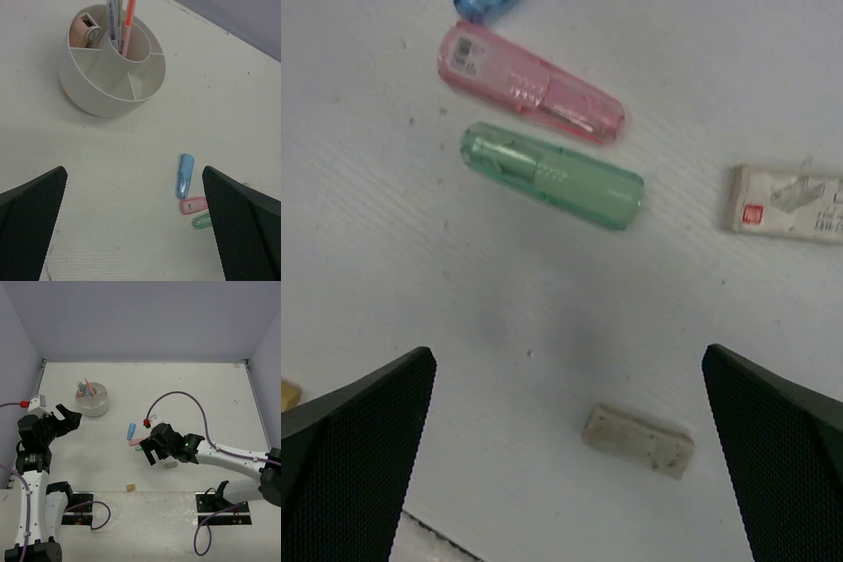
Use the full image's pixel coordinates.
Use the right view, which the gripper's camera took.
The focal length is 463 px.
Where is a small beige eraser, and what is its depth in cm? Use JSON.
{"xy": [639, 440], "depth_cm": 23.0}
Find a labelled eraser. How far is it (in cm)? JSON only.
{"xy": [794, 203], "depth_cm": 20.0}
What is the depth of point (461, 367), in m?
0.233
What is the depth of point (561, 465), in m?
0.242
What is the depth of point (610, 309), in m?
0.227
